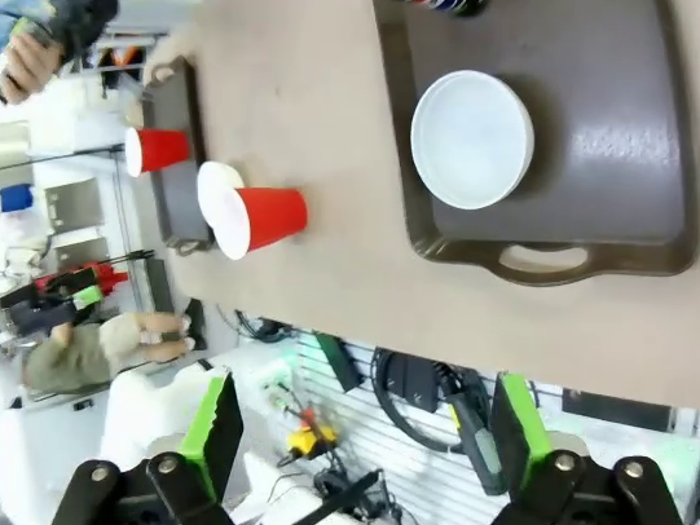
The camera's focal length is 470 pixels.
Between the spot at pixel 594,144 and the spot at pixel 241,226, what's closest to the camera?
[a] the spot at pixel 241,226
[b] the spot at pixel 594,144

[b] the spot at pixel 594,144

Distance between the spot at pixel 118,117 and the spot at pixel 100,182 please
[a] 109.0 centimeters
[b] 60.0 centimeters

[b] 60.0 centimeters

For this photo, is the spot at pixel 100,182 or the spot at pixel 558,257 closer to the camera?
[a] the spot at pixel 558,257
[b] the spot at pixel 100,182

[a] the spot at pixel 558,257

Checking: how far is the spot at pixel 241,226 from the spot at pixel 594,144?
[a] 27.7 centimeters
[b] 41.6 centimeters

[b] 41.6 centimeters

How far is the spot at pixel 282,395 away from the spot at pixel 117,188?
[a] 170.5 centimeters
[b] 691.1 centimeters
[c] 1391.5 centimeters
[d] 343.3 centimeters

[d] 343.3 centimeters

